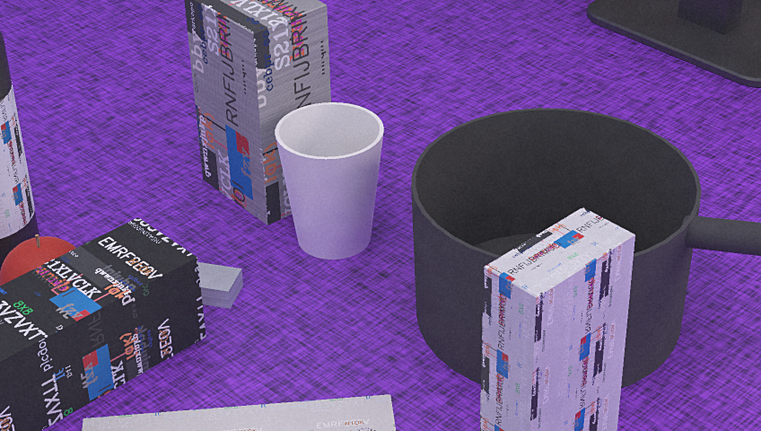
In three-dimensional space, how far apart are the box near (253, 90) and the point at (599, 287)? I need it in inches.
about 15.1 inches
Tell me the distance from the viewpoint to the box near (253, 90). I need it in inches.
about 44.9 inches
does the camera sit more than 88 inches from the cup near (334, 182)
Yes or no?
no
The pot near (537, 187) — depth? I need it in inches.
about 45.7 inches
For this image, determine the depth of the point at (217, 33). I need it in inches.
about 45.3 inches
